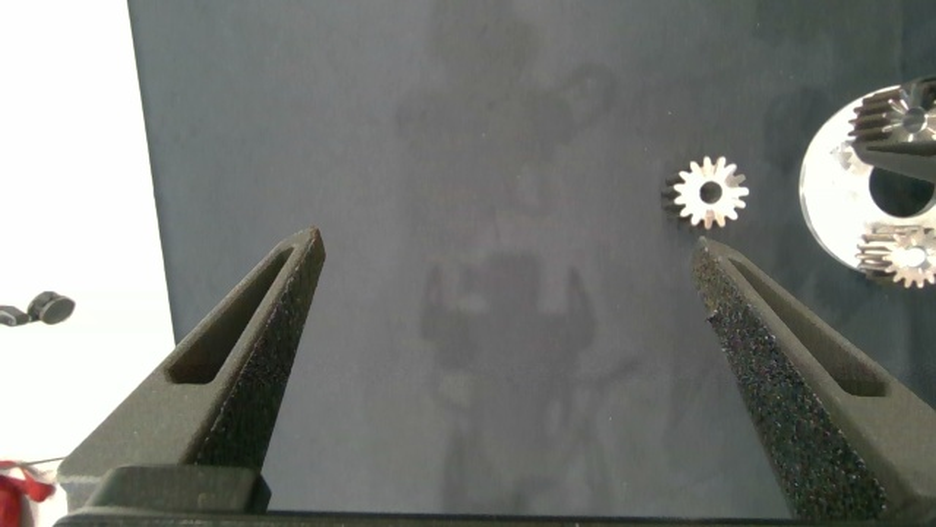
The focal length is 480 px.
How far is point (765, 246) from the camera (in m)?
0.361
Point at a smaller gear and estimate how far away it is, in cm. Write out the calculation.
Position in the image: (707, 191)
Edges: (681, 217), (734, 174)
Size in the image = sqrt((734 - 681)^2 + (217 - 174)^2) = 68 px
True size ≈ 4.8 cm
Distance = focal length * true size / size in the image = 480 * 4.8 / 68 = 33.9 cm
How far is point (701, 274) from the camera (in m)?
0.124
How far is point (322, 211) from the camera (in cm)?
38.7
